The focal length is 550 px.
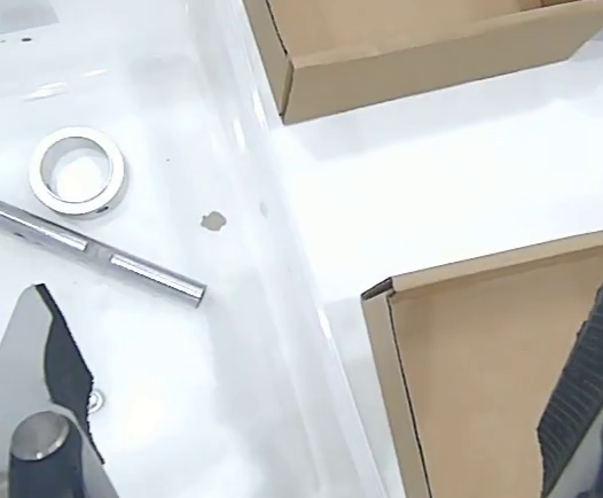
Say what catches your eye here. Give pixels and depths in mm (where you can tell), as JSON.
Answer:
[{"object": "thin steel rod", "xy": [65, 243], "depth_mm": 303}, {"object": "metal ring", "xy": [80, 176]}]

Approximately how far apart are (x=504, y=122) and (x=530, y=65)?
44 millimetres

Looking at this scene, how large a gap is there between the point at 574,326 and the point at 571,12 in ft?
0.631

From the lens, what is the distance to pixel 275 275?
1.057 feet

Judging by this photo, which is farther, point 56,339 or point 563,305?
point 563,305

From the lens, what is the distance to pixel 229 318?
31.7cm

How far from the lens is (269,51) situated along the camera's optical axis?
298 millimetres

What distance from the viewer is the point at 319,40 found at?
0.349 m

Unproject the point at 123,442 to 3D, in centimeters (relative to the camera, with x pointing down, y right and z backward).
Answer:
(10.4, -9.5, -30.3)

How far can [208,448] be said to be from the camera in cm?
30.7

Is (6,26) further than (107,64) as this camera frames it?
No

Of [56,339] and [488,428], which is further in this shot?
[488,428]

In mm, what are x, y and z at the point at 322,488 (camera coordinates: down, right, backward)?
(134, 11, -310)

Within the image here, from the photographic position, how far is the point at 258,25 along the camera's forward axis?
30.7cm

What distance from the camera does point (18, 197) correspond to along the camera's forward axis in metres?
0.314

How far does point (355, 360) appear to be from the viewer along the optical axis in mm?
321

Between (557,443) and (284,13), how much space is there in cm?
32.1

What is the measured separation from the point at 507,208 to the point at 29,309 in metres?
0.301
